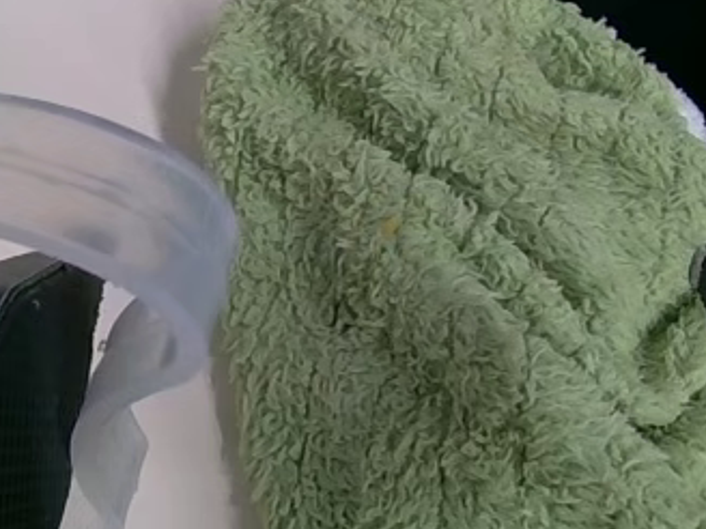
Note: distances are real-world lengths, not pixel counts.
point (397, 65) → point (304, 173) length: 2.9cm.
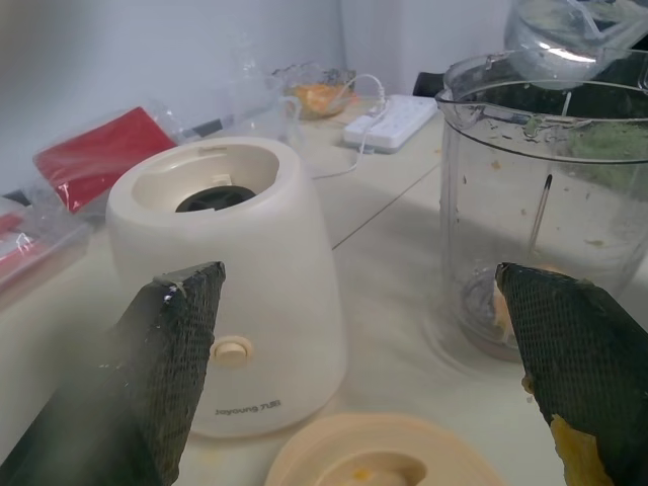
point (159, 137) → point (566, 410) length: 51.8cm.
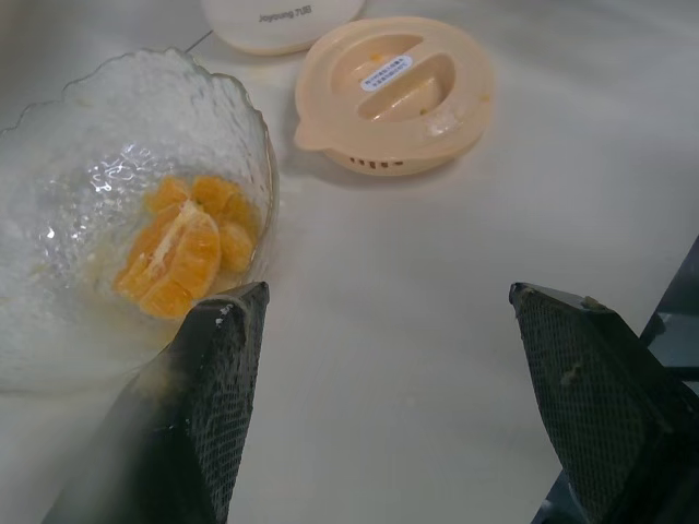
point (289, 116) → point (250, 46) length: 7.6cm.
